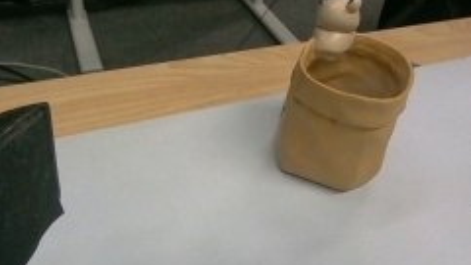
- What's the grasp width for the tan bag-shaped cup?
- 2.5 in.
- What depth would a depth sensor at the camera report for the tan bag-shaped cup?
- 9.7 in.
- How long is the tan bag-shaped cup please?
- 4.0 in.
